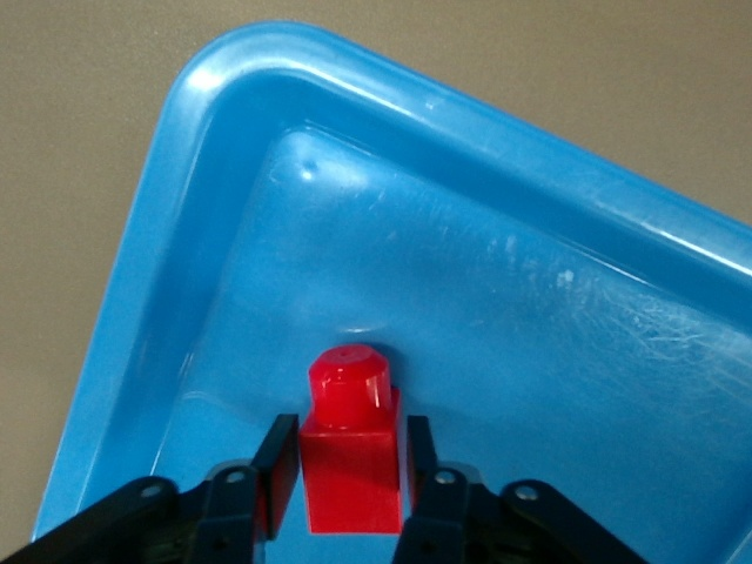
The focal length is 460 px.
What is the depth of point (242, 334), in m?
0.17
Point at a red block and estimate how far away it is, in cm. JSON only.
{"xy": [349, 442], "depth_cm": 14.0}
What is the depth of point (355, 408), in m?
0.14
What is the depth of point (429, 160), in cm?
13.7
